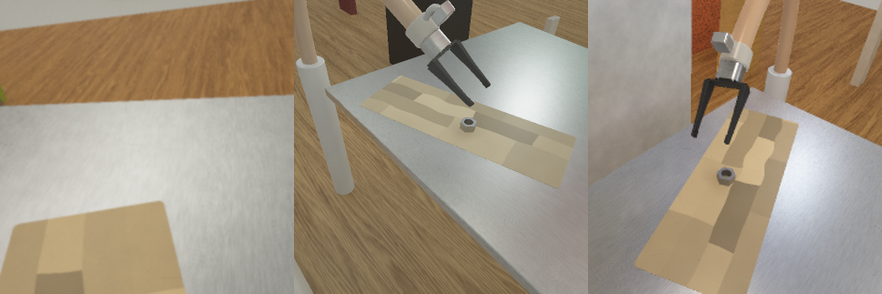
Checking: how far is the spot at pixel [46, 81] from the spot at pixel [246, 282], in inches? 109.1
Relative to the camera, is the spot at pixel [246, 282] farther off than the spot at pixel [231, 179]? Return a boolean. False
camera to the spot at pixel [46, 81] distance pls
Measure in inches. 110.6
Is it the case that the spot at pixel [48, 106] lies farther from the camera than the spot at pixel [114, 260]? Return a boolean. True
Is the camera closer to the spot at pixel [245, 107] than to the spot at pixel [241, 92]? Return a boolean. True
